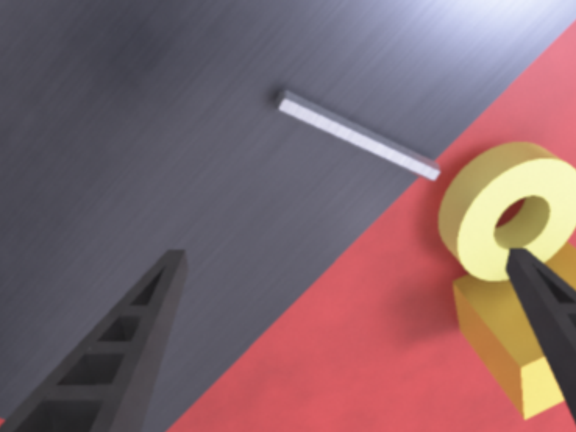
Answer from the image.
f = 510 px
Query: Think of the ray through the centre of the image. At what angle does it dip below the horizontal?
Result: Roughly 54°
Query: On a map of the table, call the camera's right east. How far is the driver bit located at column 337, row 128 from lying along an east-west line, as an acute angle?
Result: Roughly 29°
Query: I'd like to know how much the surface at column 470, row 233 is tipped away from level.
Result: Roughly 0°
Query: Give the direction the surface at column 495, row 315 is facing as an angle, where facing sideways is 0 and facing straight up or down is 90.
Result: Roughly 0°
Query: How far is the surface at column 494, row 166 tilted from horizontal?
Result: Roughly 90°
